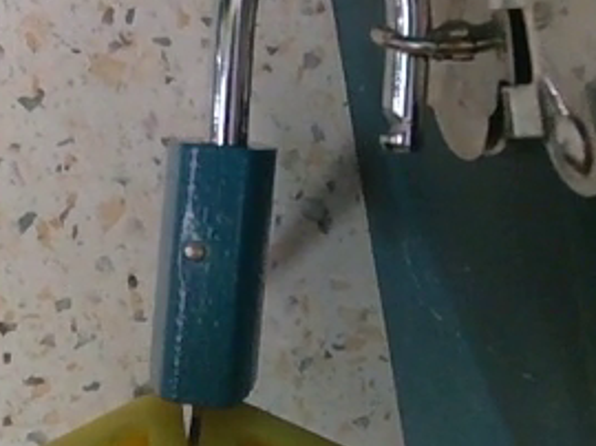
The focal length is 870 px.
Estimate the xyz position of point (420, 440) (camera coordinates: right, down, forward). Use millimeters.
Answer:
(17, 31, 131)

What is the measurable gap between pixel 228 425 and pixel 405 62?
3.9cm

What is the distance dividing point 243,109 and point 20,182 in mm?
51

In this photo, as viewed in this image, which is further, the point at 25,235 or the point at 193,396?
the point at 25,235

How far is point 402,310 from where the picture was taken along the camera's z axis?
0.409 ft

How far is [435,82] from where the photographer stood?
0.294ft

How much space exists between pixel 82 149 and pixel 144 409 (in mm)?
45

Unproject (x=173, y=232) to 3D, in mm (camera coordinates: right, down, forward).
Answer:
(-12, 1, 80)

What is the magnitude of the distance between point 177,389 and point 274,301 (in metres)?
0.05

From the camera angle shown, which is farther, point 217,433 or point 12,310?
point 12,310

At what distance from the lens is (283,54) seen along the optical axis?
0.409ft

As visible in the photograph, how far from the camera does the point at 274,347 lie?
5.17 inches

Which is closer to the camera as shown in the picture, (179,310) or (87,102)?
(179,310)

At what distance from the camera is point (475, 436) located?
108 millimetres

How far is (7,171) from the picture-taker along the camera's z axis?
0.385ft

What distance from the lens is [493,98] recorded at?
7.9cm

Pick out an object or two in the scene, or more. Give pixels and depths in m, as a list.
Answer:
- padlock (206,272): 0.080 m

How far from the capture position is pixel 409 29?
0.268 feet
